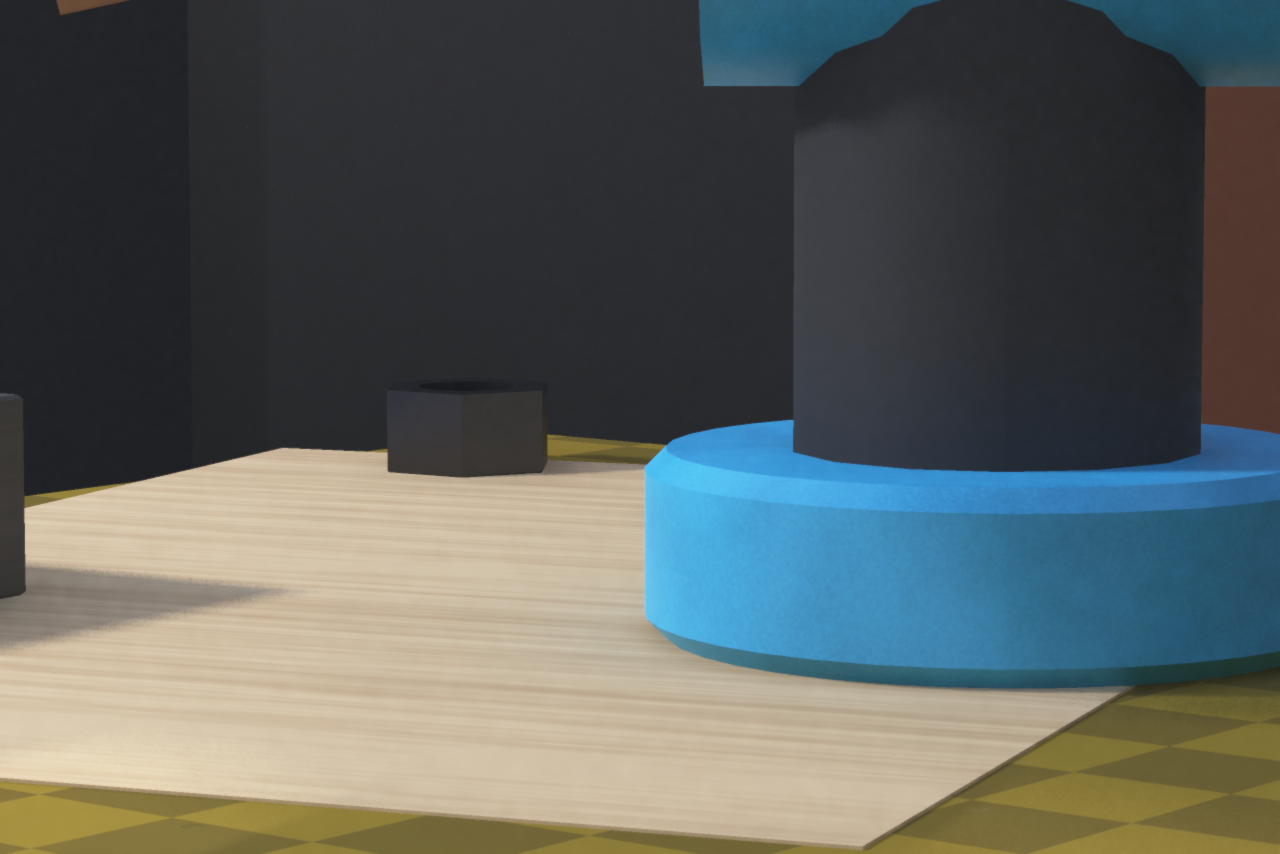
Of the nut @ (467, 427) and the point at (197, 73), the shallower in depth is the nut @ (467, 427).
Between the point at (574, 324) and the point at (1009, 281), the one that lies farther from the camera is the point at (574, 324).
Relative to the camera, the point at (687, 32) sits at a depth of 4.38 metres.
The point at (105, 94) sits 3.93 metres from the camera.
